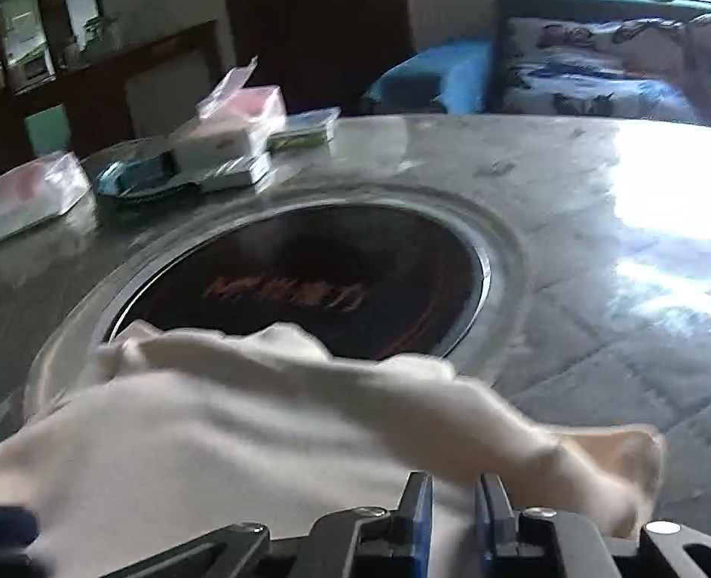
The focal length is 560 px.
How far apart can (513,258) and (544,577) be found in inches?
9.79

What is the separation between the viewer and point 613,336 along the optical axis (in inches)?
9.46

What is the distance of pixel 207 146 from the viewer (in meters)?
0.53

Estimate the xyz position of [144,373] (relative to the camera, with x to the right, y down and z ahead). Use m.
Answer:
(-0.106, 0.039, 0.262)

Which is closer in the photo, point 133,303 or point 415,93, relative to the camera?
point 133,303

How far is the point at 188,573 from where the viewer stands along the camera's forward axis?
0.247 ft

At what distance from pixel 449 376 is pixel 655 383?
0.291ft

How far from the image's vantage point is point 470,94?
60.07 inches

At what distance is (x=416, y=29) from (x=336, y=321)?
2.09 meters

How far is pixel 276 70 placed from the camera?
263.7 centimetres

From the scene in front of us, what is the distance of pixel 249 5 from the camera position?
2416 millimetres

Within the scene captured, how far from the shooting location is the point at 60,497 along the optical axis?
0.20m

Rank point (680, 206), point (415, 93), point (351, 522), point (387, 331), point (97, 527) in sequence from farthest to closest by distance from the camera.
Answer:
point (415, 93), point (680, 206), point (387, 331), point (97, 527), point (351, 522)

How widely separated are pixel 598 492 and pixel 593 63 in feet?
5.88

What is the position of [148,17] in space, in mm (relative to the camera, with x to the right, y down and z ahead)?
(-1111, -1402, 2517)

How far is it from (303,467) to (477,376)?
0.297 feet

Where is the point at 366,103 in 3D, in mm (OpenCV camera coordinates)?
(17, -492, 1435)

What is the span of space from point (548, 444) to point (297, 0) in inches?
106.69

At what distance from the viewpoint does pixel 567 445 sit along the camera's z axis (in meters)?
0.16

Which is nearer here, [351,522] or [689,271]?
[351,522]

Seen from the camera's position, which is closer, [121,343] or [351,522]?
[351,522]

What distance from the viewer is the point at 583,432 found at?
0.575ft

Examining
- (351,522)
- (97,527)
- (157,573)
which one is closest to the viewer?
(157,573)
